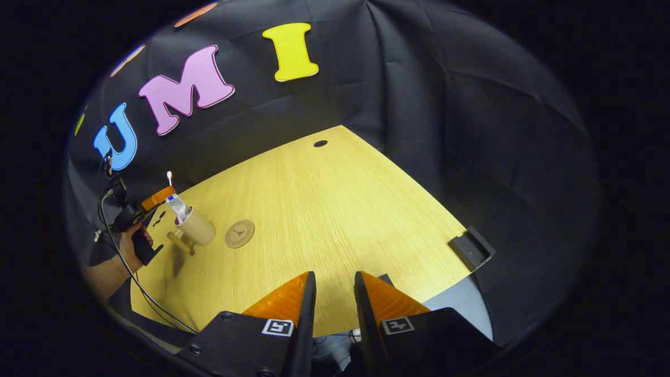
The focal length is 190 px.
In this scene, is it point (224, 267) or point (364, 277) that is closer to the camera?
point (364, 277)

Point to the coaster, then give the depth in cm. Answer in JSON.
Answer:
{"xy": [240, 234], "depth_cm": 36.4}

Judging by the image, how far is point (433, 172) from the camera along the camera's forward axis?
609 mm

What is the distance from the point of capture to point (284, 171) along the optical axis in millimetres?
537

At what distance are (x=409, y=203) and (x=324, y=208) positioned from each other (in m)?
0.17

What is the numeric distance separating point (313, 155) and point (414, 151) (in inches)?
14.66

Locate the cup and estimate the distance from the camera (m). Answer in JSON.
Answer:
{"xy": [198, 226], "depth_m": 0.336}

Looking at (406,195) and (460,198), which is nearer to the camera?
(406,195)

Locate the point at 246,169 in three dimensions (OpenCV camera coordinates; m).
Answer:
(-0.334, -0.083, 0.630)

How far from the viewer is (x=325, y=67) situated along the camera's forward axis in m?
0.51

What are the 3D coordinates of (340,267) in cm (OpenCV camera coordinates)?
(0.9, 13.6, 25.0)

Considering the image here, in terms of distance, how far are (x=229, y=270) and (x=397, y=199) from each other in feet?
1.22

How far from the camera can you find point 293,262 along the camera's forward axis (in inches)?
10.90

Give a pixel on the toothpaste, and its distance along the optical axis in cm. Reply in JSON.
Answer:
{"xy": [177, 206], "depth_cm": 29.6}

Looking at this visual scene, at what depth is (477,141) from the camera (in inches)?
15.06

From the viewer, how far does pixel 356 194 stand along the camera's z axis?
37.4 cm

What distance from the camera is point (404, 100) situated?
533 mm

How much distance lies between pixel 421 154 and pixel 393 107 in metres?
0.22

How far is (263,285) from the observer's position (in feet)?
0.81

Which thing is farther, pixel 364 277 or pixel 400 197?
pixel 400 197
